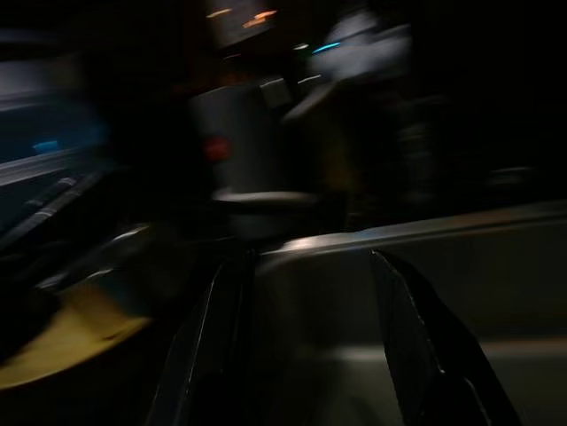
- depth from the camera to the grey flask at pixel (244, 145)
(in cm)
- 52.5 cm
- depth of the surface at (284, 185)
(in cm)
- 55.4 cm
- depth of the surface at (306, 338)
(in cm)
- 54.8 cm
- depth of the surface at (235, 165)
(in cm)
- 53.7 cm
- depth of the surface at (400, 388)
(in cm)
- 8.0 cm
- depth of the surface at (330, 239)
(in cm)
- 53.0 cm
